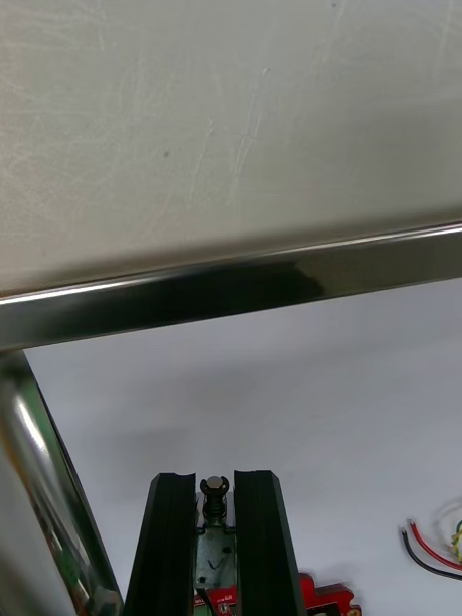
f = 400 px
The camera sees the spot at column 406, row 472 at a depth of 5.8 inches.
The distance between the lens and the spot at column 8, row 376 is 4.1 inches.
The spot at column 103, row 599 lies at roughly 5.8 inches from the camera.
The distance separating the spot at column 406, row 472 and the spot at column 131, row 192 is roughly 5.4 inches.
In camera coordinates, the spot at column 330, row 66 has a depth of 3.6 inches.
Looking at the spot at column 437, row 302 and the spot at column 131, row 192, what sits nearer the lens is the spot at column 131, row 192.
